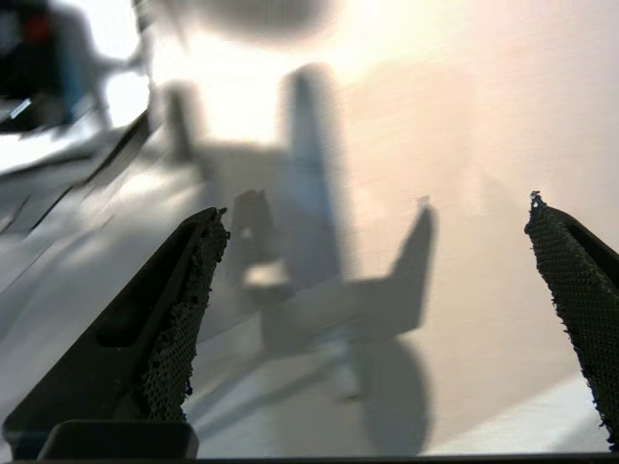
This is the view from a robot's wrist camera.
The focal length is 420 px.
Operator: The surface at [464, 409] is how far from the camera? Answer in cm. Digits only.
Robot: 22.2
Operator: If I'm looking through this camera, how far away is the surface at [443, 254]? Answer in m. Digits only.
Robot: 0.191
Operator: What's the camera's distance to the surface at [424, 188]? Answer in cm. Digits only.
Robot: 17.9
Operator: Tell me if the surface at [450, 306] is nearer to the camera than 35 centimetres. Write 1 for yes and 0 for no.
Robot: 1
